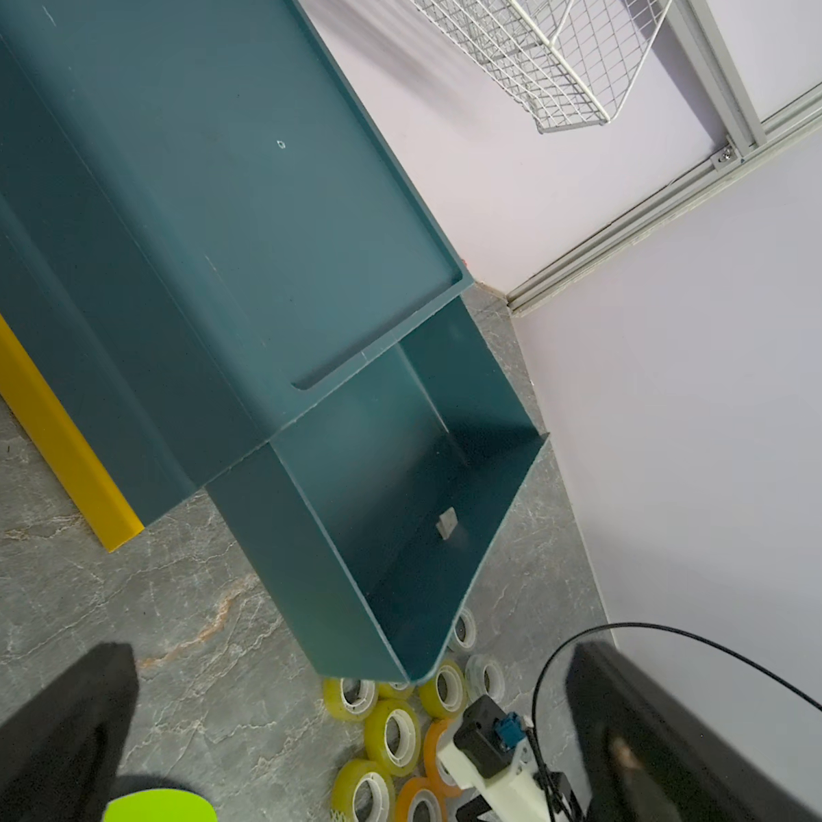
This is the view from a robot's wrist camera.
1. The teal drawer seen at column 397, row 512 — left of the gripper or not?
No.
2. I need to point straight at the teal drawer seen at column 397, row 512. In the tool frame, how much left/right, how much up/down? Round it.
Right 3 cm, down 9 cm.
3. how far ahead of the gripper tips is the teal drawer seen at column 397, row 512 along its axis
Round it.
16 cm.
